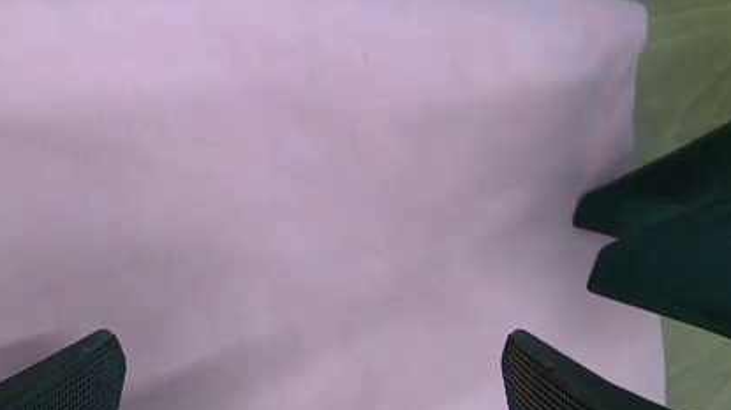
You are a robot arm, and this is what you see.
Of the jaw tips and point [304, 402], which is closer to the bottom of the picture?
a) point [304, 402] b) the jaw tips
a
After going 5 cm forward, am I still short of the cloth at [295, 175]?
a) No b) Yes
b
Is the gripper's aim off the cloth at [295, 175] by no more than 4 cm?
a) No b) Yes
b
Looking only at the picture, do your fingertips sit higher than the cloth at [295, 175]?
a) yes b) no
b
